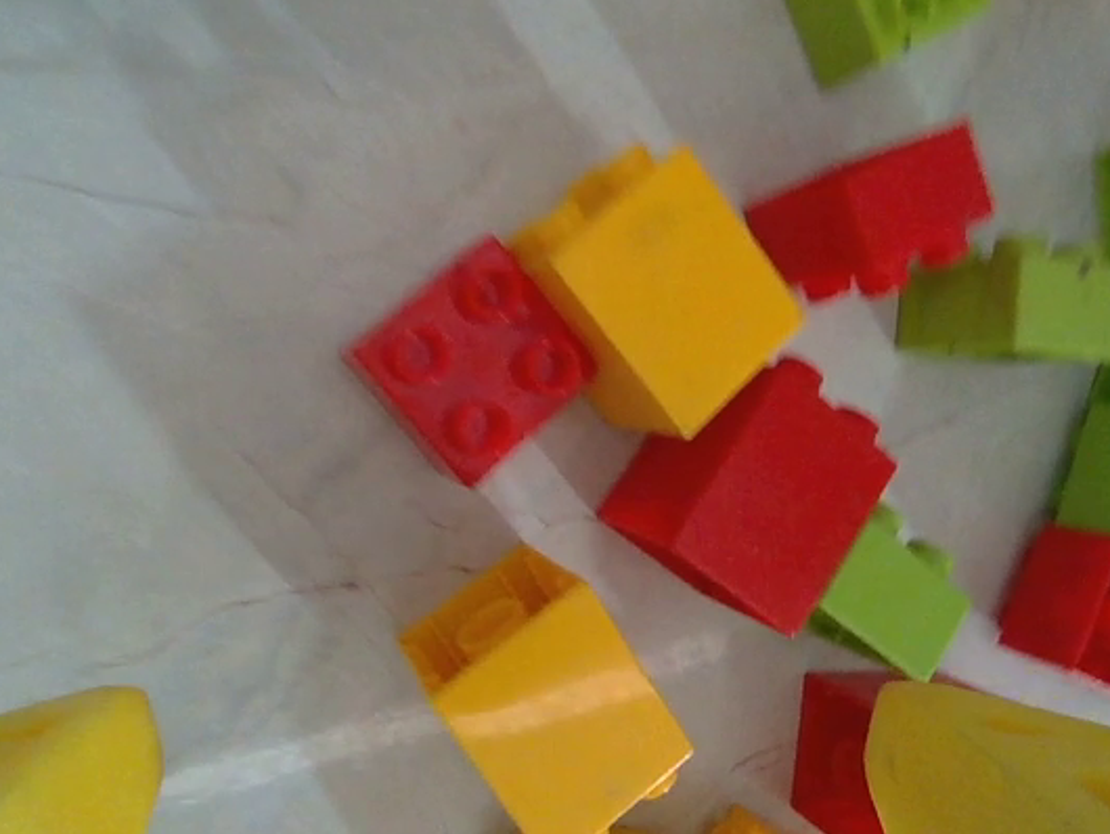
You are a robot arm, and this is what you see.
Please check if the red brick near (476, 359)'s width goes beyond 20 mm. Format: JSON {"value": true}
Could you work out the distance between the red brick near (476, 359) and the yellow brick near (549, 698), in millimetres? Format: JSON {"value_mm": 57}
